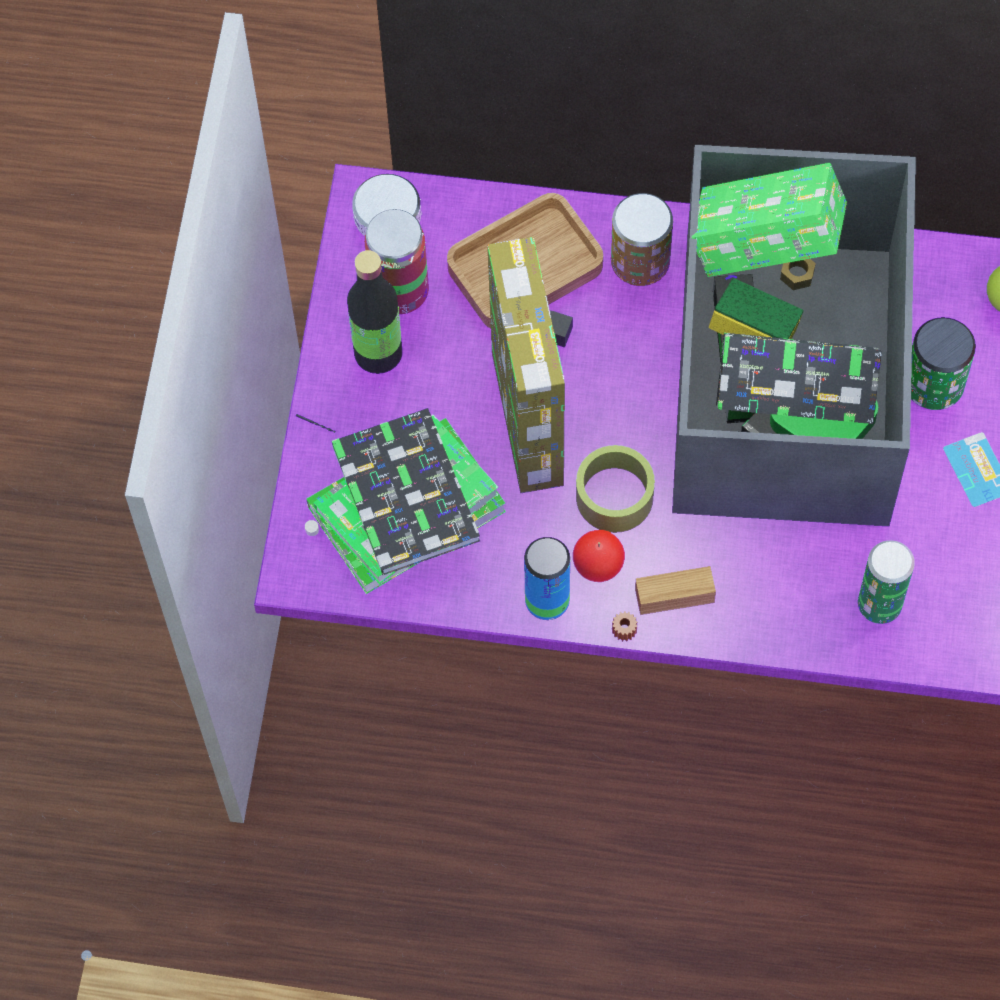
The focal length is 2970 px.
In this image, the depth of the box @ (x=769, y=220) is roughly 11.2 ft.
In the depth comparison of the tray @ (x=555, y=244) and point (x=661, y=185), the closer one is the tray @ (x=555, y=244).
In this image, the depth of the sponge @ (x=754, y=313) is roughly 11.7 ft.
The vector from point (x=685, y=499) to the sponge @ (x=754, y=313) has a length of 0.8 ft.
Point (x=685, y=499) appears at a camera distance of 11.5 ft.
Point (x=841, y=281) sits 12.1 ft from the camera.
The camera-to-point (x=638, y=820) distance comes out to 14.1 ft.
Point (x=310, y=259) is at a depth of 15.3 ft.
